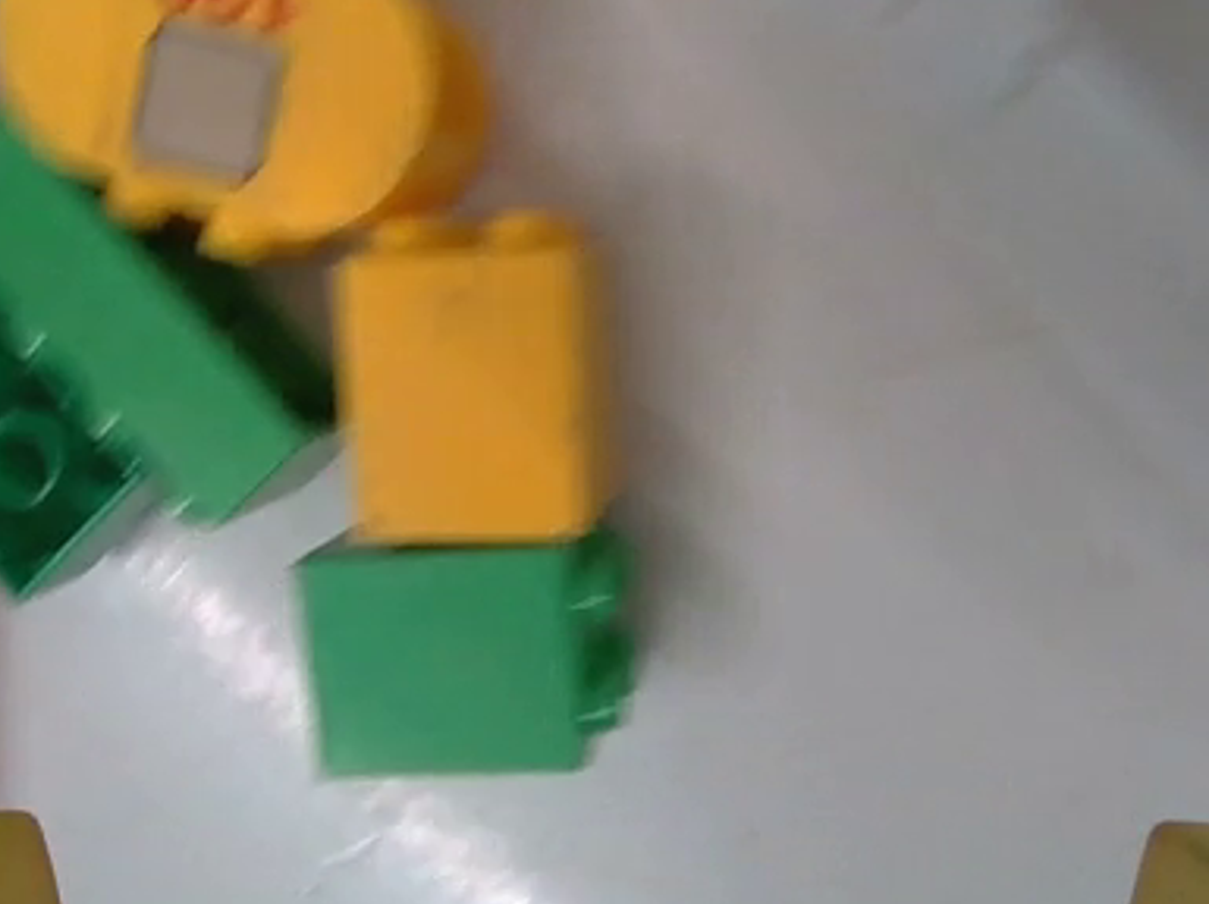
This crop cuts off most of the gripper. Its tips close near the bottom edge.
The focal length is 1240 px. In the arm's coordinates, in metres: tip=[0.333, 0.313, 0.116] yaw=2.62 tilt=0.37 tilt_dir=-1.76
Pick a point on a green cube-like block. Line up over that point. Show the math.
Green cube-like block: at (460, 654)
Where the gripper would land: (675, 578)
Gap right in the image: about -0.027 m
Gap up in the image: about -0.005 m
Image right, in the arm's axes = (cos(yaw), sin(yaw)) = (cos(2.62), sin(2.62)) = (-0.867, 0.498)
Image up, in the arm's axes = (-sin(yaw), cos(yaw)) = (-0.498, -0.867)
Move = gap right * image right + gap up * image up = -0.027 * (-0.867, 0.498) + (-0.005) * (-0.498, -0.867) = (0.026, -0.009) m
Goal = tip + move = (0.333, 0.313) + (0.026, -0.009) = (0.359, 0.304) m
Length of the move = sqrt(0.026^2 + (-0.009)^2) = 0.028 m
Lined up already (within 0.02 m)? 0.028 >= 0.02, so no
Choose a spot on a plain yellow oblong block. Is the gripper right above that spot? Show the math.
Plain yellow oblong block: at (469, 378)
Where the gripper would land: (675, 578)
Gap right in the image: about -0.025 m
Gap up in the image: about 0.033 m
Image right, in the arm's axes = (cos(yaw), sin(yaw)) = (cos(2.62), sin(2.62)) = (-0.867, 0.498)
Image up, in the arm's axes = (-sin(yaw), cos(yaw)) = (-0.498, -0.867)
Move = gap right * image right + gap up * image up = -0.025 * (-0.867, 0.498) + 0.033 * (-0.498, -0.867) = (0.005, -0.041) m
Goal = tip + move = (0.333, 0.313) + (0.005, -0.041) = (0.338, 0.272) m
Length of the move = sqrt(0.005^2 + (-0.041)^2) = 0.041 m
Lined up (within 0.02 m)? 0.041 >= 0.02, so no
